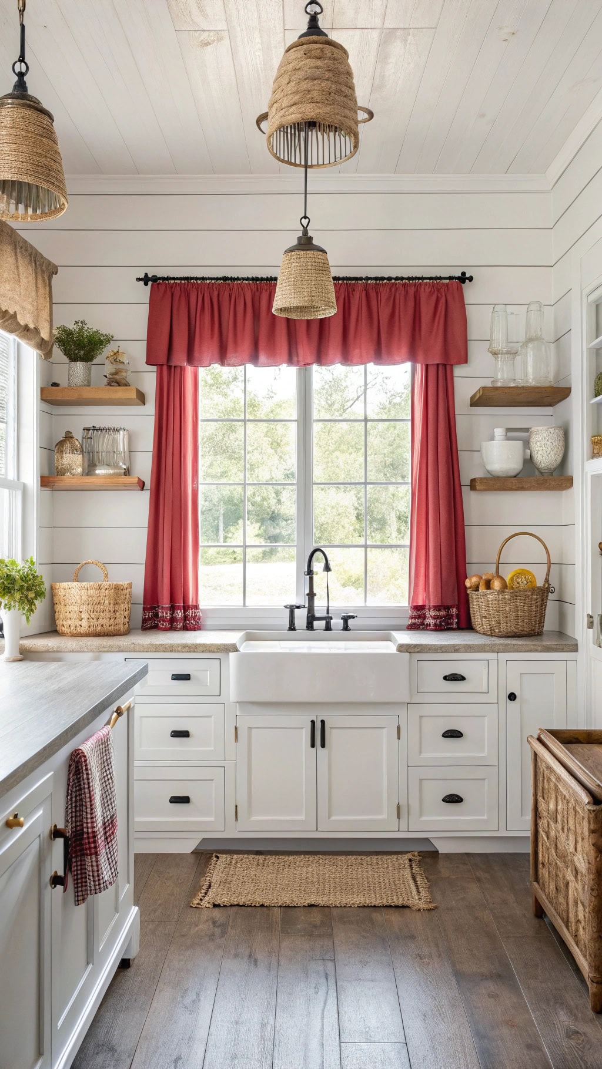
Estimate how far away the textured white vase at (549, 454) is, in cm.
349.0
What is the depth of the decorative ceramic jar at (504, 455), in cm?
355.9
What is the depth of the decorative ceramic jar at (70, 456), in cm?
359.4
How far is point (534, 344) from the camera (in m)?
3.529
